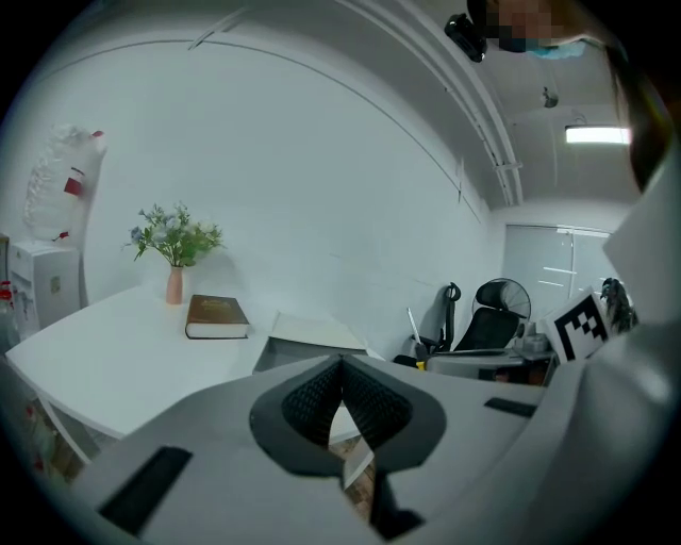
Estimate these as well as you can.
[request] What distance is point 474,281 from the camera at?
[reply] Approximately 185.0cm
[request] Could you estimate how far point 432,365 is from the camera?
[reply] Approximately 14.7cm
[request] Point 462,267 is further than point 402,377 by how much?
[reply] Approximately 150.5cm
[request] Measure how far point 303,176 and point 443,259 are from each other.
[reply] Approximately 132.6cm
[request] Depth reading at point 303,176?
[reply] Approximately 67.9cm
